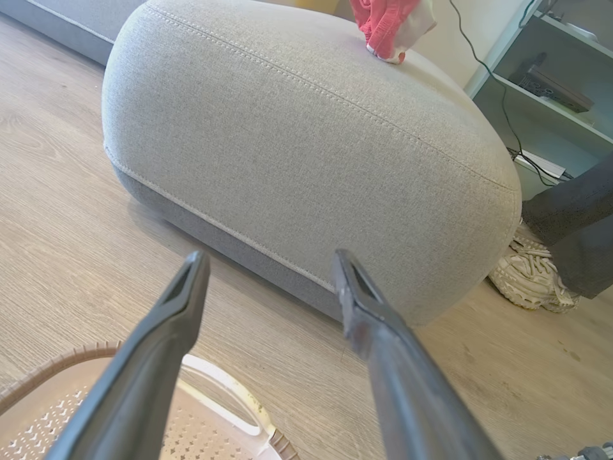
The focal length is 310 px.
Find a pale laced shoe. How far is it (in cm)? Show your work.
Position in the image: (532, 280)
Endpoints: (513, 304), (552, 262)
Size in the image = √((552 - 513)² + (304 - 262)²) = 57 px
True size ≈ 14.6 cm
Depth = focal length · true size / size in the image = 310 · 14.6 / 57 = 79.4 cm
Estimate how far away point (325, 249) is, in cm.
40.2
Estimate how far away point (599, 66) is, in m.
1.179
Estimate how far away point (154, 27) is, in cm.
36.8
